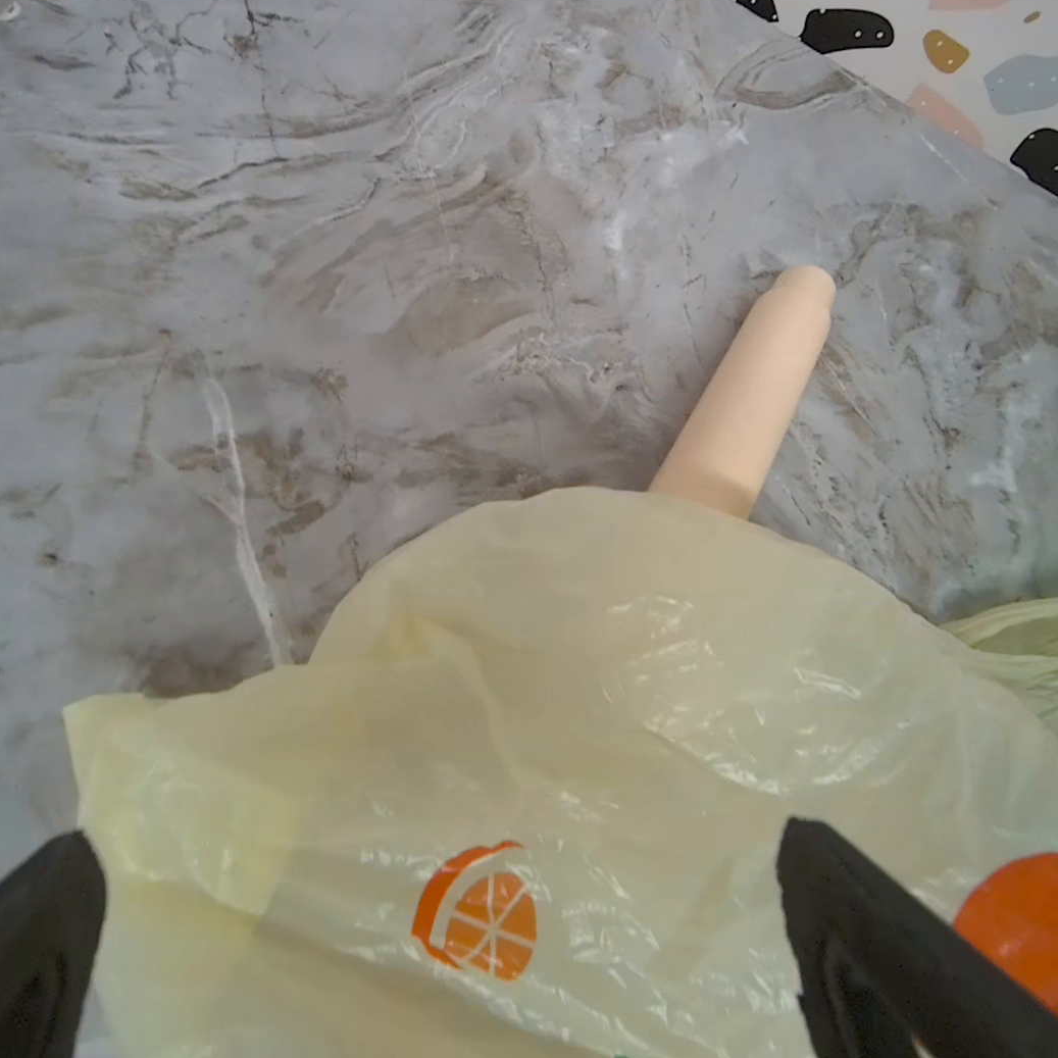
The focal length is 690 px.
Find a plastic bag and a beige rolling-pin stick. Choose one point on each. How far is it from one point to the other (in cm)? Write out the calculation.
Plastic bag: pixel (438, 847), depth ≈ 16.5 cm
Beige rolling-pin stick: pixel (716, 464), depth ≈ 23.8 cm
Gap in the image plane ≈ 13.0 cm
Depth gap = 23.8 - 16.5 = 7.3 cm
Distance = √(gap in the image plane² + depth gap²) = √(13.0² + 7.3²) = 14.9 cm
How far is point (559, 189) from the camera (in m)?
0.31
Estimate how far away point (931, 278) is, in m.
0.34
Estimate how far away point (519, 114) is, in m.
0.32
